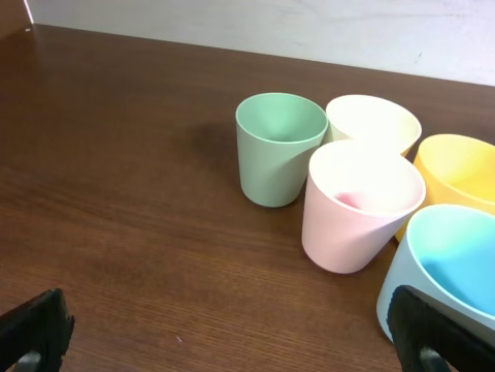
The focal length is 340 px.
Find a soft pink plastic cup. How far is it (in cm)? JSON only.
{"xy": [366, 189], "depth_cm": 26.9}
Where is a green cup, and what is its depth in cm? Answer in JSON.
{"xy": [281, 119], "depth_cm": 31.1}
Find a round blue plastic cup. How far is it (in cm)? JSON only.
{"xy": [469, 259], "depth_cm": 22.0}
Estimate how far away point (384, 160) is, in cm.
24.9
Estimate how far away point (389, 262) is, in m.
0.278
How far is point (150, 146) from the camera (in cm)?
37.8
